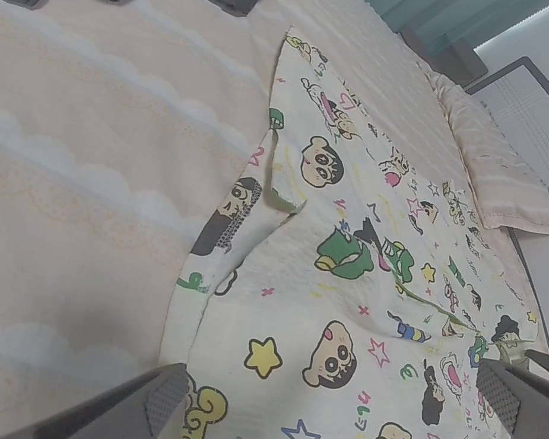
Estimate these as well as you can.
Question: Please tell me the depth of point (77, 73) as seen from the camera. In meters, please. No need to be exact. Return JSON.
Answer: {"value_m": 0.15}

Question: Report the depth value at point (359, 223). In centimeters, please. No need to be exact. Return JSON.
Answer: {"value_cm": 23}

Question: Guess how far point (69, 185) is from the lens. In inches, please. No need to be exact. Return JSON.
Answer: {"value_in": 5}

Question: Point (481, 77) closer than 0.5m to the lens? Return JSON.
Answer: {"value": false}

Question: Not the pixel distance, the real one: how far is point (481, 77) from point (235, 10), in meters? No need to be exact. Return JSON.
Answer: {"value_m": 1.53}

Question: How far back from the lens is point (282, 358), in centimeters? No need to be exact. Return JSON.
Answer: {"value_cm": 16}

